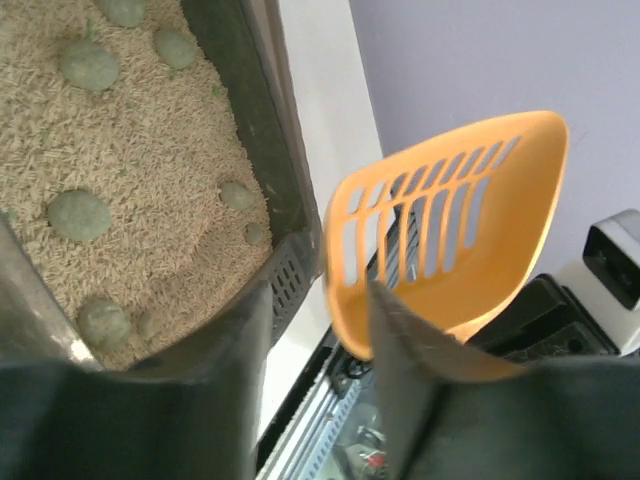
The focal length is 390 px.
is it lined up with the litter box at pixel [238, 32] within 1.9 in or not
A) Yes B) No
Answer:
B
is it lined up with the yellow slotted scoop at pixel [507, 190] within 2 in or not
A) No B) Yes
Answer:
A
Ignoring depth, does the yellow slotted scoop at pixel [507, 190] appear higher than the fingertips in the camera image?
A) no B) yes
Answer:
B
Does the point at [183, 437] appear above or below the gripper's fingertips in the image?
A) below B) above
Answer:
A
